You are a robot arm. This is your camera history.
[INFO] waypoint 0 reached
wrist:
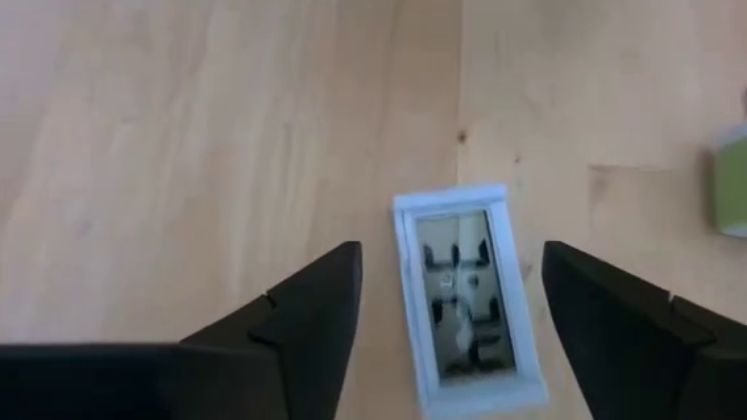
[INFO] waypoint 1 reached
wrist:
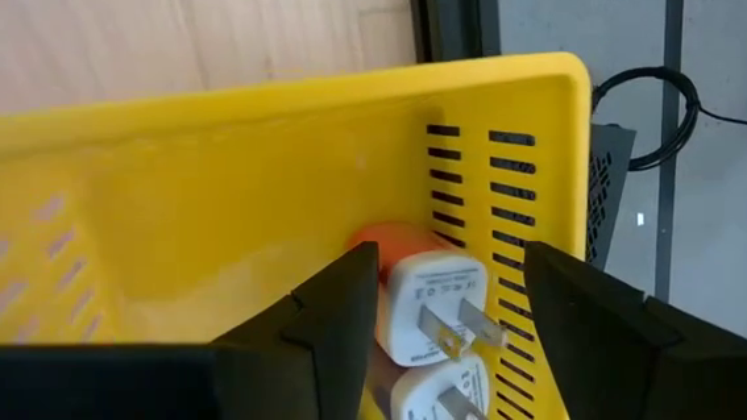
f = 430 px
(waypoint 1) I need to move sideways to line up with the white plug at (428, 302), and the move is 0.6 cm left.
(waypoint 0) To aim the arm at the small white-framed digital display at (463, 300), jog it 0.4 cm right and 1.3 cm down.
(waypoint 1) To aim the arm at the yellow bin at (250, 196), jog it 5.7 cm left and 0.9 cm up.
